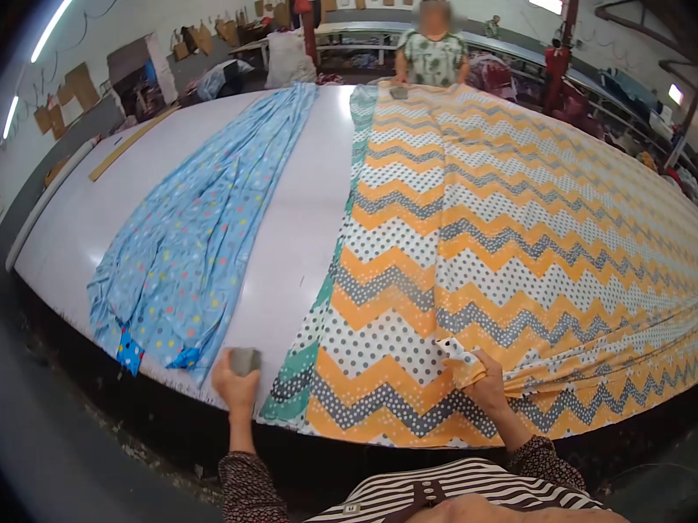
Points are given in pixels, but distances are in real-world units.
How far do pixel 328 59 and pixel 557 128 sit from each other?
15.122 feet

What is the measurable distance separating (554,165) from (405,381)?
3.880ft

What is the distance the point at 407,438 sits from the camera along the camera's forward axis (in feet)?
1.441

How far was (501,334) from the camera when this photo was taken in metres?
0.514

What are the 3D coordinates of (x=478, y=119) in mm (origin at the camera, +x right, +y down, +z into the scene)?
(617, -701, 1059)

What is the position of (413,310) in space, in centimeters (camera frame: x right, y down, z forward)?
(14.8, 11.2, 60.0)

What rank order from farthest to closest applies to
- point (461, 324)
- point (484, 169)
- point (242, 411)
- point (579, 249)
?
point (484, 169)
point (579, 249)
point (461, 324)
point (242, 411)

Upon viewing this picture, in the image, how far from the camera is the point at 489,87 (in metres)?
2.326

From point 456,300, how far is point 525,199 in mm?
550

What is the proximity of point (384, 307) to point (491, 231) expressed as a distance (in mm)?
412

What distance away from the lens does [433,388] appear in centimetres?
49.9

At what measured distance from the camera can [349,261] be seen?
2.251ft

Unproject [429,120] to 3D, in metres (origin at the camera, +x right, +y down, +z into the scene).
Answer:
(0.374, -0.678, 1.111)

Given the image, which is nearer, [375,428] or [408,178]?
[375,428]

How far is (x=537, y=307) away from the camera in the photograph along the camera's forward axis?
559mm

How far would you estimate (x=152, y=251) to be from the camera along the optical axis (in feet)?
2.513

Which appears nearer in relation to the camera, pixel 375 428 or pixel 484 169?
pixel 375 428

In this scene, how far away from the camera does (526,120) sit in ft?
3.501

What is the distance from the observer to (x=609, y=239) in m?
0.678

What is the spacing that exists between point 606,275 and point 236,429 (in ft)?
3.743

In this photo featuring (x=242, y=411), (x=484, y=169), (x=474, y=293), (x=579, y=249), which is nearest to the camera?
(x=242, y=411)

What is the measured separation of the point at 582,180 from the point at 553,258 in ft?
2.268

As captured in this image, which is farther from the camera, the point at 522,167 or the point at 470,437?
the point at 522,167
